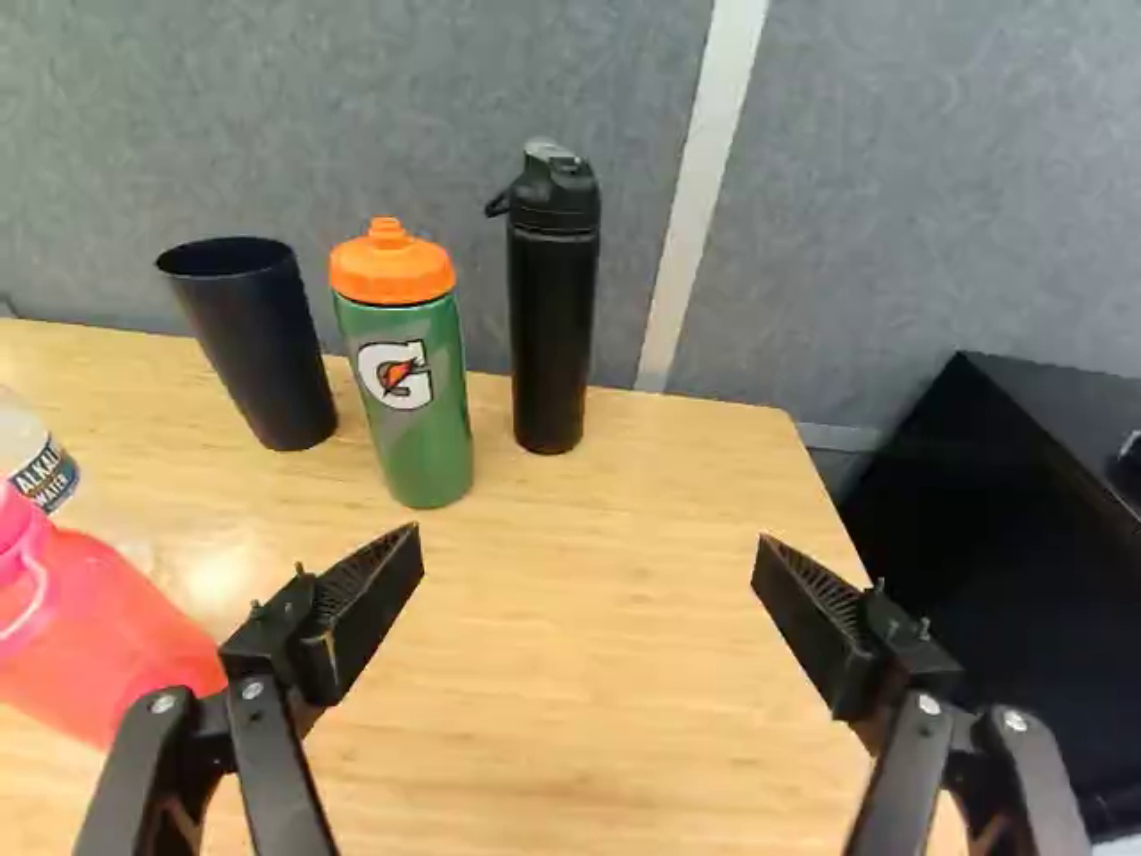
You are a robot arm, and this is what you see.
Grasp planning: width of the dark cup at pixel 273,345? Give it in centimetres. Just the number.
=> 8.4
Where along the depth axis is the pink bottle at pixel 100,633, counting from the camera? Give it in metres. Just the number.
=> 0.171
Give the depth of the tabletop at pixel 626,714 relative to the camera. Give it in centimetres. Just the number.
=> 26.7
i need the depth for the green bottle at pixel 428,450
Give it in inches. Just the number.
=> 12.8
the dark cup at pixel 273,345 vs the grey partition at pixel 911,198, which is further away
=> grey partition
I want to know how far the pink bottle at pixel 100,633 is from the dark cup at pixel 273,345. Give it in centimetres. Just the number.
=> 23.1
